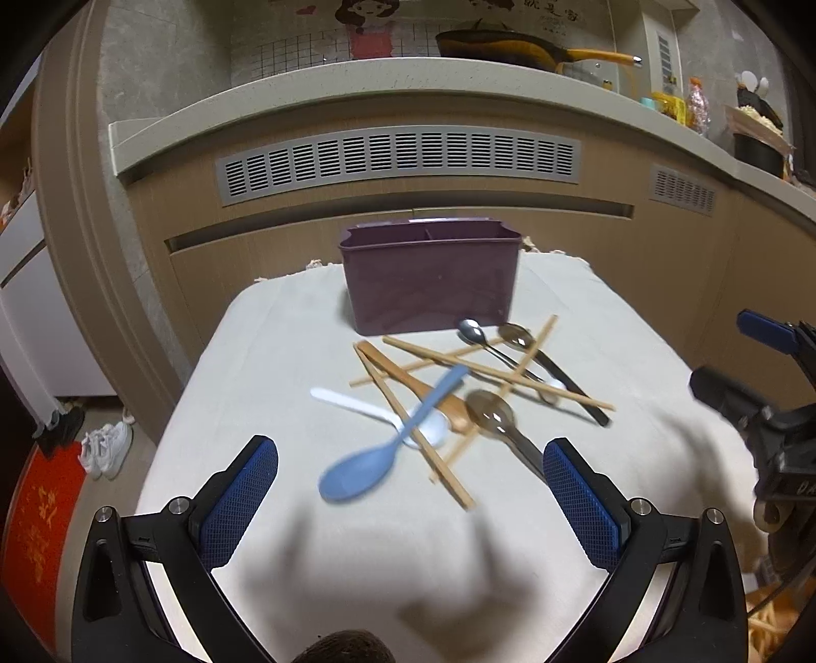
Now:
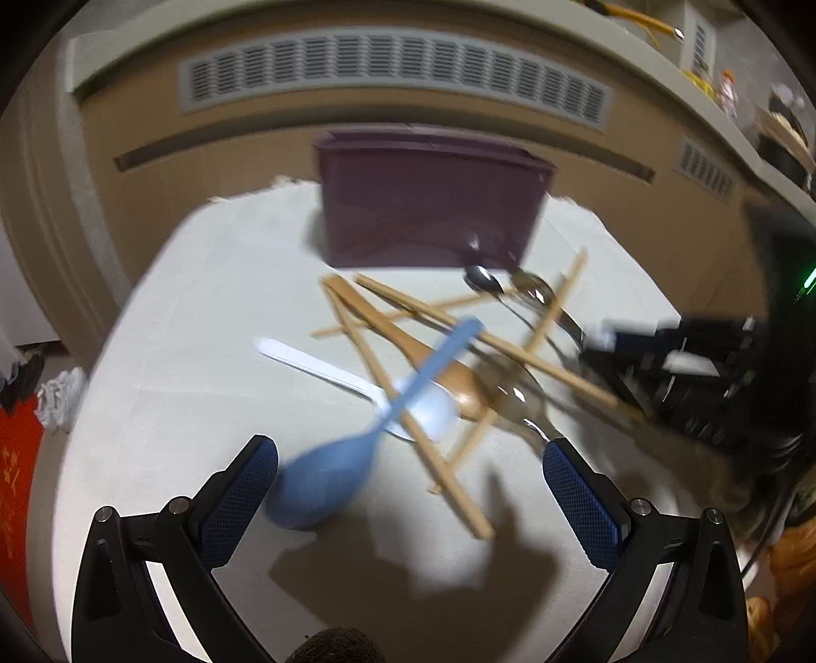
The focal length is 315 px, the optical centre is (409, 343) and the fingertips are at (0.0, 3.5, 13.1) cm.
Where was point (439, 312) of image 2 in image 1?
[454, 358]
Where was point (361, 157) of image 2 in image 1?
[372, 253]
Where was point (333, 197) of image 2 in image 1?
[355, 280]
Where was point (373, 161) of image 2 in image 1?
[381, 255]
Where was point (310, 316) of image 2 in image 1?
[347, 370]
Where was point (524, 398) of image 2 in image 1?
[501, 415]
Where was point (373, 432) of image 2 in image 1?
[392, 445]
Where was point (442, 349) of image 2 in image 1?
[439, 386]
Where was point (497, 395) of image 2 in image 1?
[482, 417]
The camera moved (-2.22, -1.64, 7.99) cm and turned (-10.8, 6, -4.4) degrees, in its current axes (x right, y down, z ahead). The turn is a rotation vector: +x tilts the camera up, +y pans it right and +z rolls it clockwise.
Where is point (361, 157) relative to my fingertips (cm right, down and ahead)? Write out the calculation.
In image 1: (372, 253)
Lens distortion: too large to triangulate
Depth by eye ≈ 18.1 cm
Right of the camera ≈ -3.2 cm
Down from the camera ≈ -12.4 cm
Offset = (right, down, depth) − fingertips = (-3.2, -12.4, 18.1) − (0.0, 3.5, 13.1) = (-3.2, -15.9, 5.0) cm
If I closed now, would that point be between the fingertips? no
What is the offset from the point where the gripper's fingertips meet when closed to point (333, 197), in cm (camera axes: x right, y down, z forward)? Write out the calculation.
In image 1: (355, 280)
Lens distortion: too large to triangulate
Depth by eye ≈ 20.1 cm
Right of the camera ≈ -5.4 cm
Down from the camera ≈ -10.4 cm
Offset = (right, down, depth) − fingertips = (-5.4, -10.4, 20.1) − (0.0, 3.5, 13.1) = (-5.4, -13.9, 7.0) cm
If I closed now, would that point be between the fingertips? no
